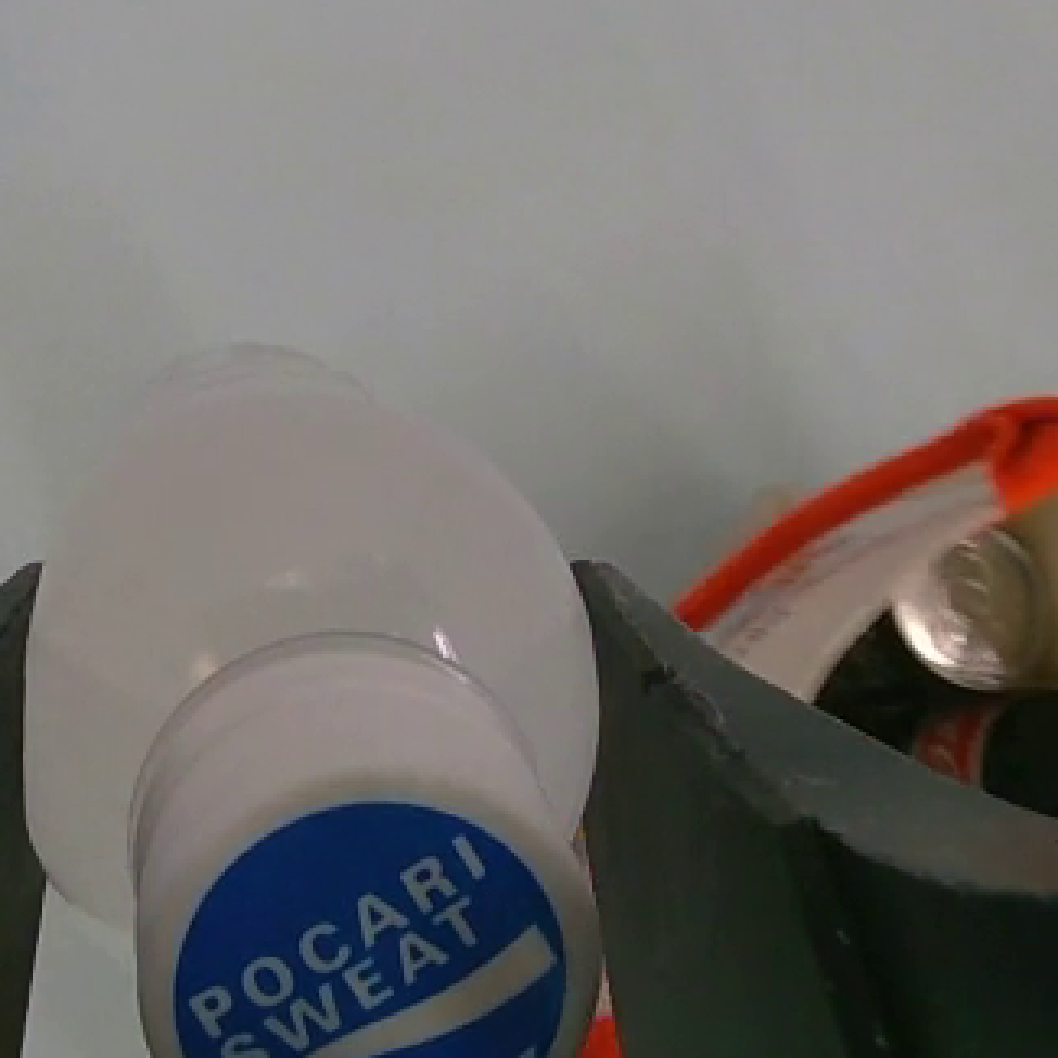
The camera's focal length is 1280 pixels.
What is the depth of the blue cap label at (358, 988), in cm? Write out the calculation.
True size: about 2.7 cm
Edge pixels: (177, 988), (564, 988)
Size in the image = 564 - 177 = 387 px
Distance from the camera = focal length * true size / size in the image = 1280 * 2.7 / 387 = 8.9 cm
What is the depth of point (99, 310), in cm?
54.7
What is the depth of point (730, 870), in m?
0.082
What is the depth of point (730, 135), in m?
0.603
